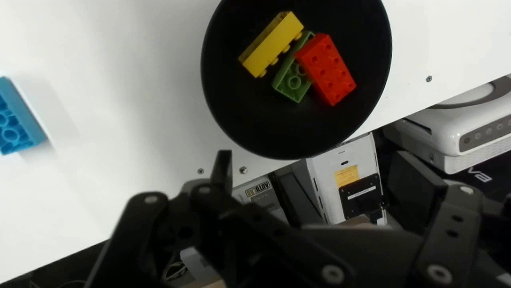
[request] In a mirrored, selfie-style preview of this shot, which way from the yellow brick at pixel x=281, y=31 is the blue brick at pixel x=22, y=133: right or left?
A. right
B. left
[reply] A
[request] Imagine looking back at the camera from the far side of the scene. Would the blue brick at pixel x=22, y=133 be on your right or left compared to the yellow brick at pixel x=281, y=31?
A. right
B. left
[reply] A
